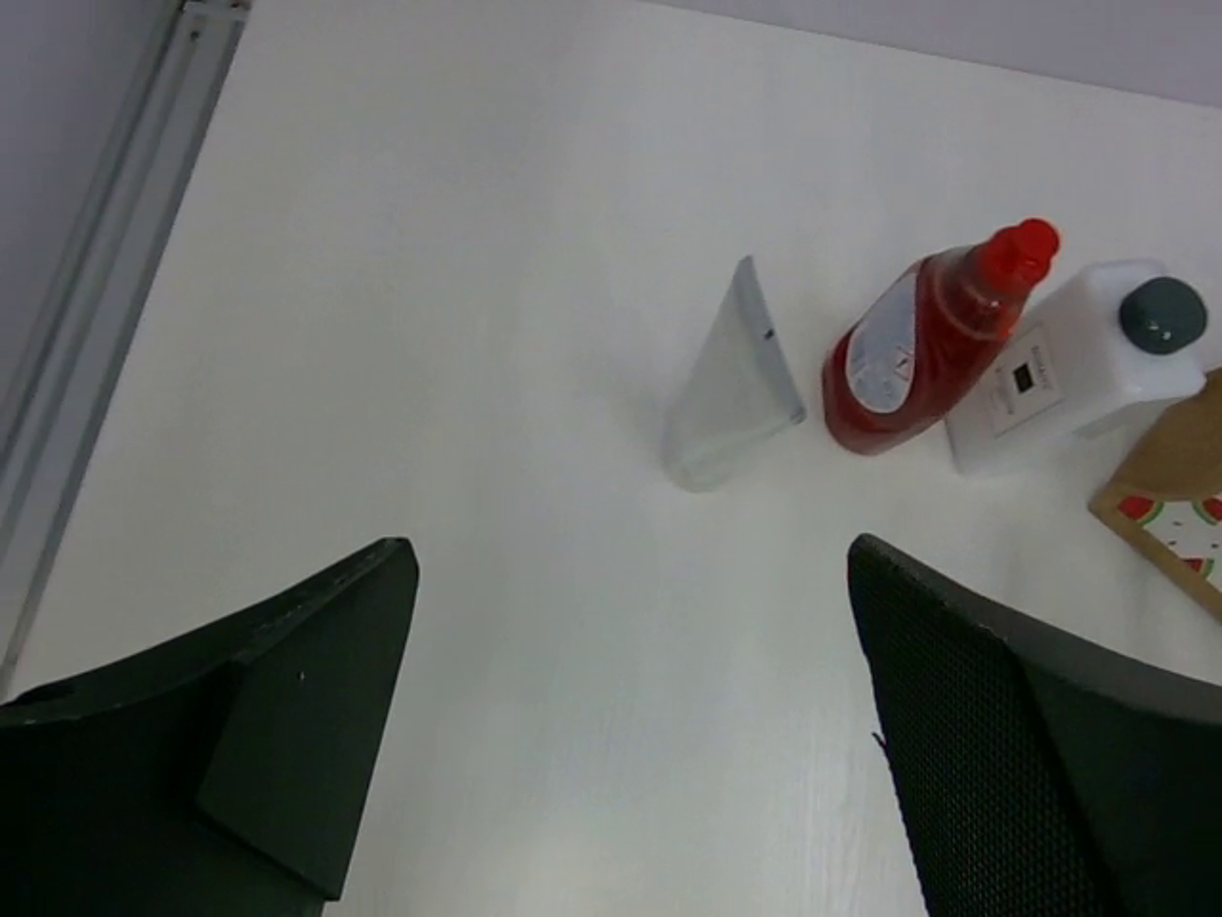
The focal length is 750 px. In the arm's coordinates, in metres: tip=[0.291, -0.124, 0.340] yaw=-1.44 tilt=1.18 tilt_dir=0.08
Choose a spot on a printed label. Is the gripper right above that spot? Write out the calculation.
Printed label: at (881, 363)
Spot straight below the gripper: (573, 649)
Error right in the image ≈ 0.171 m
Error up in the image ≈ 0.156 m
Image right, in the arm's axes = (cos(yaw), sin(yaw)) = (cos(-1.44), sin(-1.44)) = (0.130, -0.991)
Image up, in the arm's axes = (-sin(yaw), cos(yaw)) = (0.991, 0.130)
Move = error right × image right + error up × image up = 0.171 × (0.130, -0.991) + 0.156 × (0.991, 0.130) = (0.177, -0.149) m
New position = tip + move = (0.291, -0.124) + (0.177, -0.149) = (0.468, -0.273) m
Length of the move = √(0.177² + (-0.149)²) = 0.231 m
Lined up (within 0.02 m)? 0.231 ≥ 0.02, so no
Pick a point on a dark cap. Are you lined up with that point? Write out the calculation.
Dark cap: at (1165, 316)
Spot straight below the gripper: (573, 649)
Error right in the image ≈ 0.267 m
Error up in the image ≈ 0.141 m
Image right, in the arm's axes = (cos(yaw), sin(yaw)) = (cos(-1.44), sin(-1.44)) = (0.130, -0.991)
Image up, in the arm's axes = (-sin(yaw), cos(yaw)) = (0.991, 0.130)
Move = error right × image right + error up × image up = 0.267 × (0.130, -0.991) + 0.141 × (0.991, 0.130) = (0.174, -0.246) m
New position = tip + move = (0.291, -0.124) + (0.174, -0.246) = (0.465, -0.370) m
Length of the move = √(0.174² + (-0.246)²) = 0.301 m
Lined up (within 0.02 m)? 0.301 ≥ 0.02, so no
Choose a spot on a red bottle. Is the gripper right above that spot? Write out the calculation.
Red bottle: at (927, 342)
Spot straight below the gripper: (573, 649)
Error right in the image ≈ 0.173 m
Error up in the image ≈ 0.146 m
Image right, in the arm's axes = (cos(yaw), sin(yaw)) = (cos(-1.44), sin(-1.44)) = (0.130, -0.991)
Image up, in the arm's axes = (-sin(yaw), cos(yaw)) = (0.991, 0.130)
Move = error right × image right + error up × image up = 0.173 × (0.130, -0.991) + 0.146 × (0.991, 0.130) = (0.167, -0.152) m
New position = tip + move = (0.291, -0.124) + (0.167, -0.152) = (0.458, -0.276) m
Length of the move = √(0.167² + (-0.152)²) = 0.226 m
Lined up (within 0.02 m)? 0.226 ≥ 0.02, so no
